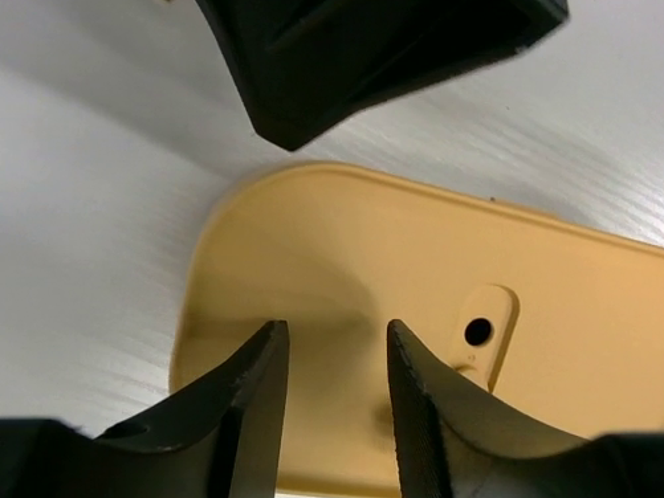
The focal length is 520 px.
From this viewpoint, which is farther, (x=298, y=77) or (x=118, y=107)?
(x=118, y=107)

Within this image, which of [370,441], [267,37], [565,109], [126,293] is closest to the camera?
[267,37]

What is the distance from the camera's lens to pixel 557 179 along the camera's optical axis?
0.691 ft

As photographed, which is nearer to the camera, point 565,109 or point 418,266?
point 418,266

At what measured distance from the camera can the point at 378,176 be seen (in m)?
0.143

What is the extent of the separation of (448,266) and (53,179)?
131 mm

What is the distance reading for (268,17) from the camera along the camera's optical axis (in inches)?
3.80

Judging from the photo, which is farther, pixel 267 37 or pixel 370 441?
pixel 370 441

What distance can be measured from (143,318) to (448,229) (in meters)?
0.112

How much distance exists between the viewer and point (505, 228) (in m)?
0.156

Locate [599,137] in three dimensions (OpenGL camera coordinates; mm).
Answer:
(109, 45, -211)

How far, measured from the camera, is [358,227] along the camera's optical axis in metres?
0.145

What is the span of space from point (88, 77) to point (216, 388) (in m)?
0.123

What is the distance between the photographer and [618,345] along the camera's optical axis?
17.6 centimetres

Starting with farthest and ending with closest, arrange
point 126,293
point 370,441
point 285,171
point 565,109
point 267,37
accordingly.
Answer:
point 565,109, point 126,293, point 370,441, point 285,171, point 267,37

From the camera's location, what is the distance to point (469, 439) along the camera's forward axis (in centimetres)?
6.5

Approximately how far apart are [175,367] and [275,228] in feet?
0.153

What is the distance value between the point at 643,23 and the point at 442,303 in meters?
0.145

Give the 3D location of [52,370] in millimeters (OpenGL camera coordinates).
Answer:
(-100, -44, -183)

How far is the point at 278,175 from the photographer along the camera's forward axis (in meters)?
0.136

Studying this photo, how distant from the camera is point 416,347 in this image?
11.8cm

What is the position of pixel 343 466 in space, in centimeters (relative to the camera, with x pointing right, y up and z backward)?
(0.4, -6.9, -16.2)

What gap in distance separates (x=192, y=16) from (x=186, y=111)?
0.030m
